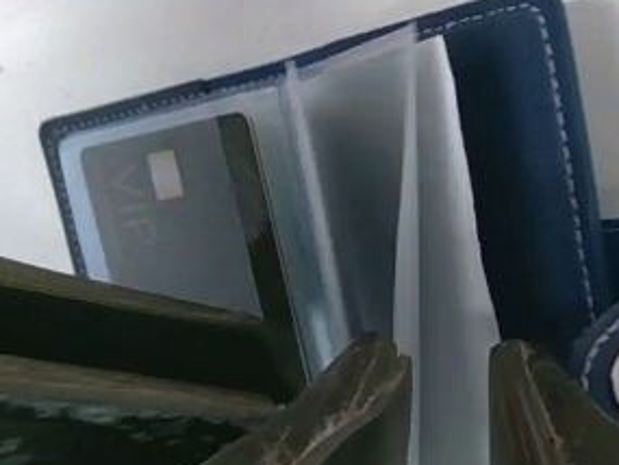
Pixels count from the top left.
Between the spot at (261, 111) and the spot at (33, 283), the nearer to the camera turns out to be the spot at (33, 283).
distance from the spot at (33, 144) to the spot at (22, 255) is roughly 3.4 centimetres
The spot at (457, 214) has a depth from the camera of 16.8 centimetres.
The distance between the lens and the spot at (428, 103) is 16.9 centimetres.
